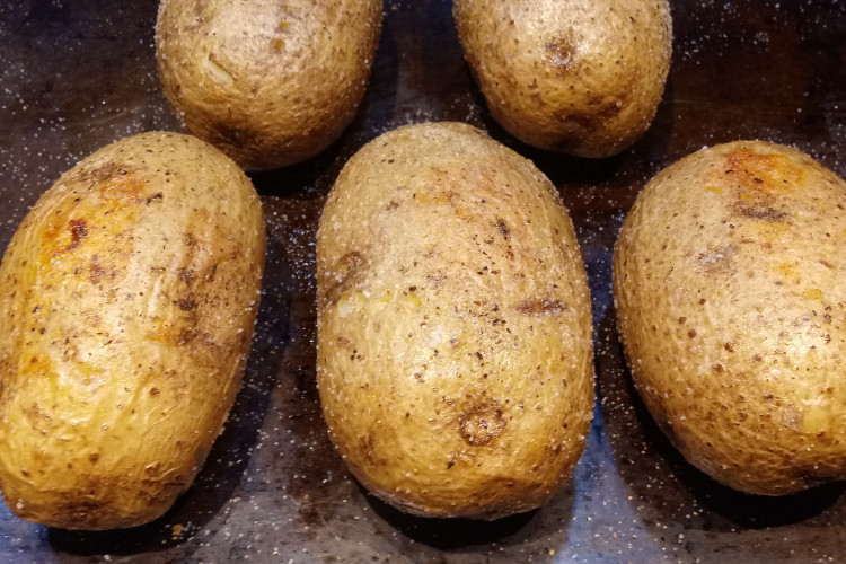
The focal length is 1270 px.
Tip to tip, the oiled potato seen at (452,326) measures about 10.3 cm.
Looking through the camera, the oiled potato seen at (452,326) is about 32.7 cm away.
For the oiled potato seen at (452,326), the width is 7.1 cm.
